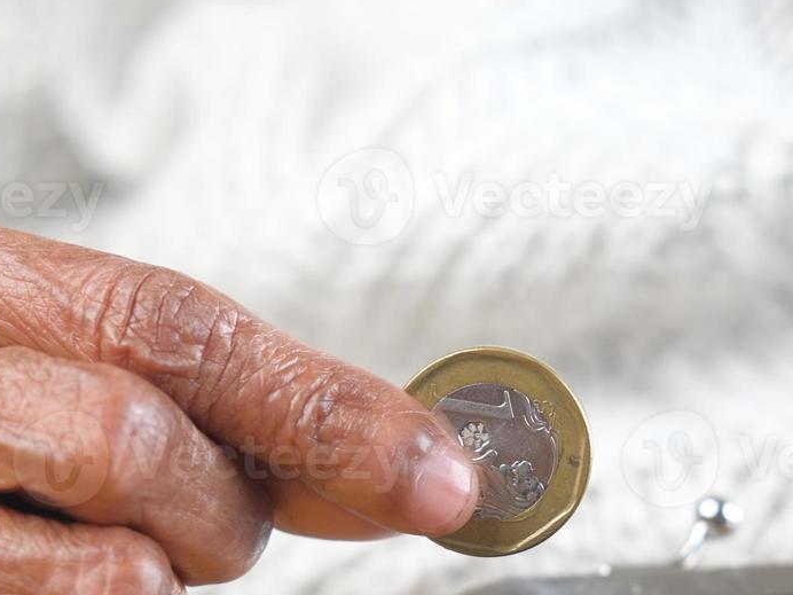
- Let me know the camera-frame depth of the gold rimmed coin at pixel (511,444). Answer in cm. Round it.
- 19 centimeters
